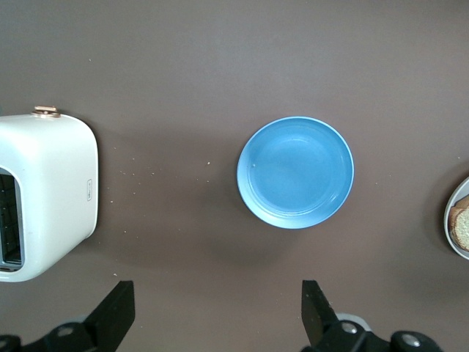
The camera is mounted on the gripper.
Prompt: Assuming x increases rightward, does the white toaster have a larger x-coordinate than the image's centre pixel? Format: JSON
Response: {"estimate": "no"}

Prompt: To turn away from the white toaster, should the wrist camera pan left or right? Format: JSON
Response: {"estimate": "right"}

